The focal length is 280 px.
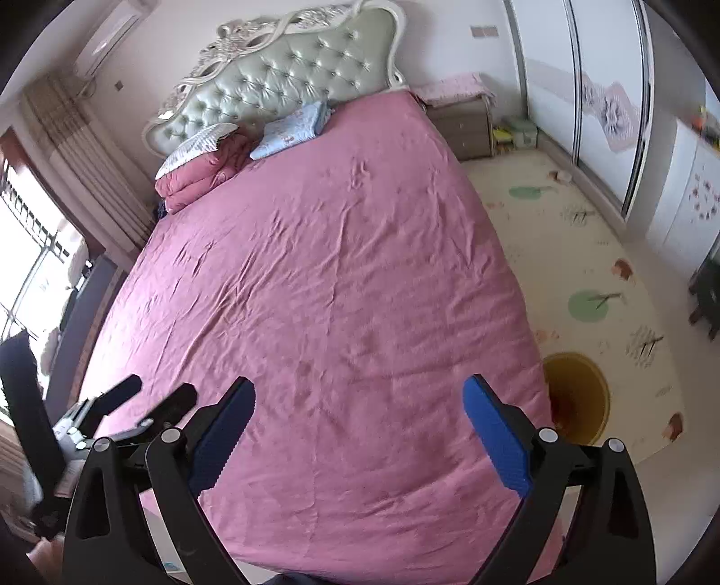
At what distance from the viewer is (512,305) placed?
1.501 ft

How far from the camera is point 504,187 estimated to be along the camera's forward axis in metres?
1.32

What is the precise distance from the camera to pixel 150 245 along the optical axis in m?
1.43

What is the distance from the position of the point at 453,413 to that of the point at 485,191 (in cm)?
138.6

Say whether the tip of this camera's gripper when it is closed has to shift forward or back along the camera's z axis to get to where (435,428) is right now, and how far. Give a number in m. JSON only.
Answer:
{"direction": "forward", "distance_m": 0.251}

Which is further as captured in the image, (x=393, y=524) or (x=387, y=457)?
(x=387, y=457)

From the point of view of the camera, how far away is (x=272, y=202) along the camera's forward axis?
0.98 m

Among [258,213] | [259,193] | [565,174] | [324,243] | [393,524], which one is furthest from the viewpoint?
[565,174]

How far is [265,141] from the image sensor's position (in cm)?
141.3

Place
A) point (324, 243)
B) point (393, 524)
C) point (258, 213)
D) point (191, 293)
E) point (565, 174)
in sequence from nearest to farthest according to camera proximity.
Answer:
point (393, 524), point (324, 243), point (191, 293), point (258, 213), point (565, 174)

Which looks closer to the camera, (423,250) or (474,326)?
(474,326)

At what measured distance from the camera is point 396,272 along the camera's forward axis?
1.897 ft

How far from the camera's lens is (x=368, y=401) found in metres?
0.44

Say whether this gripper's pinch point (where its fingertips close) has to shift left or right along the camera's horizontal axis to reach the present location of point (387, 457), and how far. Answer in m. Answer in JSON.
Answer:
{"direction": "right", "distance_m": 0.043}

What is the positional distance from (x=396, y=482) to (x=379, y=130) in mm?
1250

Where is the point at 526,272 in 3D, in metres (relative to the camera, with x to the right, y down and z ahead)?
(0.712, -0.127, 1.016)

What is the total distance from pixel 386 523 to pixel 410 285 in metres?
0.43

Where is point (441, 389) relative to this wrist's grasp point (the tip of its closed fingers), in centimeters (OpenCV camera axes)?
(13.1, 10.3, 28.4)

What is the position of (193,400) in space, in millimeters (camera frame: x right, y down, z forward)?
(-109, 65, 150)

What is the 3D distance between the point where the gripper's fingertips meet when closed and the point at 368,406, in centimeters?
33.7

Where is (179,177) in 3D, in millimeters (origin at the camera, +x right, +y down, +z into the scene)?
(-1123, -782, 1333)

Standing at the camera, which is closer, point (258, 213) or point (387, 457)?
point (387, 457)

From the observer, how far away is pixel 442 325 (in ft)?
1.57

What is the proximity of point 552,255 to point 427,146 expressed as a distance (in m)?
0.73

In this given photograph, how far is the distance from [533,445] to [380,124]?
53.10 inches

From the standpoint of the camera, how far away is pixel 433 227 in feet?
2.01

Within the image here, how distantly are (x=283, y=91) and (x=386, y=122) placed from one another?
870 mm
